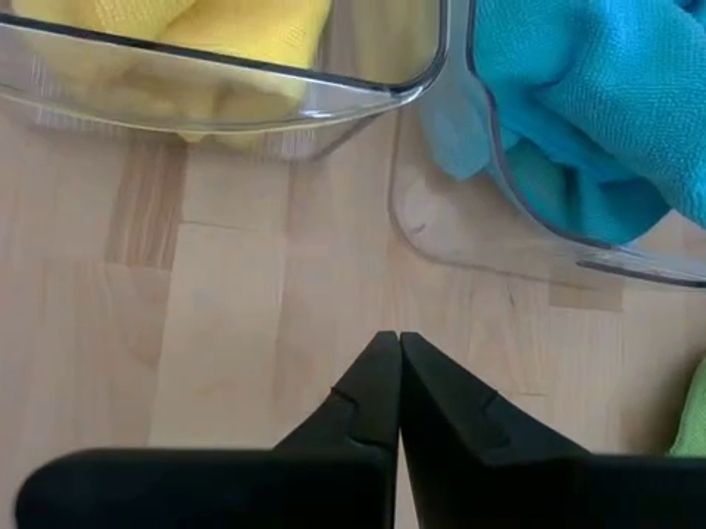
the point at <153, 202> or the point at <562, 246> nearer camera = the point at <153, 202>
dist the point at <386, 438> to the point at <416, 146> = 8 inches
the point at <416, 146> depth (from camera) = 9 inches
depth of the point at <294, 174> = 9 inches
